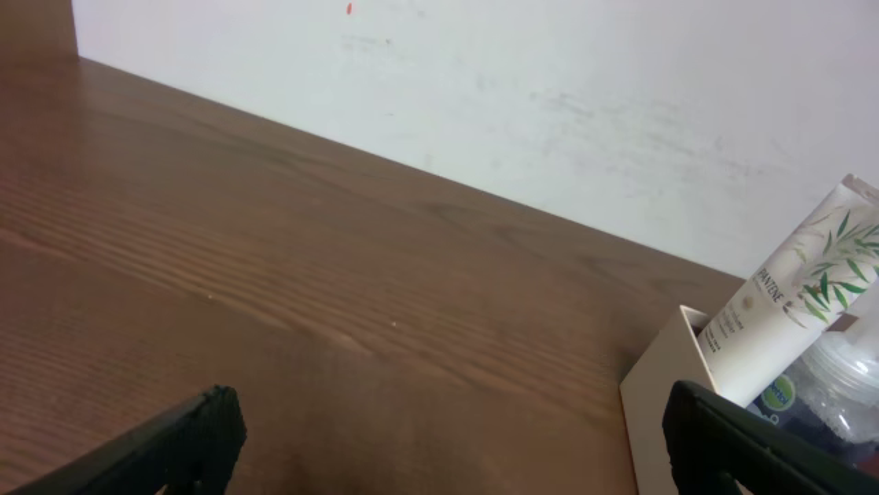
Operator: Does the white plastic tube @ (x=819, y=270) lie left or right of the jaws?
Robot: Right
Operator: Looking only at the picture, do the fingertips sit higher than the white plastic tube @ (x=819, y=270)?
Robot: No
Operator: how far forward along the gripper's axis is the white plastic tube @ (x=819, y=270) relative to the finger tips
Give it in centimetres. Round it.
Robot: ~14 centimetres
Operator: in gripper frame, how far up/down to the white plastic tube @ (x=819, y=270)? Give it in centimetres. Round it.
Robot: 4 centimetres down
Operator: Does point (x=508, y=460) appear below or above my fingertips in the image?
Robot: Below
